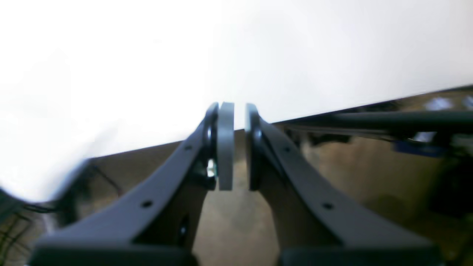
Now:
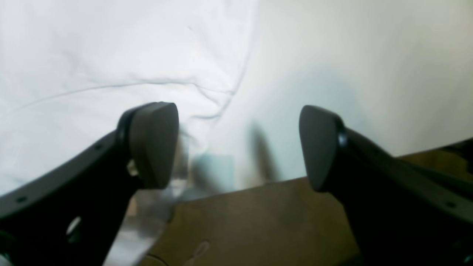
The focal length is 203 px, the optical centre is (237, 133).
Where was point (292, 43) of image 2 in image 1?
out of view
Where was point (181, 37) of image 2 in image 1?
out of view
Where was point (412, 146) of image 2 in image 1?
[353, 102]
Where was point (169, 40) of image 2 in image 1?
out of view
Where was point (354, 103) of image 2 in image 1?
[303, 54]
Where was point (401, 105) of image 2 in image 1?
[342, 61]
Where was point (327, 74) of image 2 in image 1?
[277, 21]
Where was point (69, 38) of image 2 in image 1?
out of view
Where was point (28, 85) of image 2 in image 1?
out of view
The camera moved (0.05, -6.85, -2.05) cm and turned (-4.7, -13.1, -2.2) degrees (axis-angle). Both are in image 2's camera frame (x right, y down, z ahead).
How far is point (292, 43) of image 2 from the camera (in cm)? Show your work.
In image 1: out of view, so can't triangulate
Estimated depth ~ 19.0 cm
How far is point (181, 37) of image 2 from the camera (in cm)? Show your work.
In image 1: out of view, so can't triangulate
Estimated depth ~ 17.2 cm
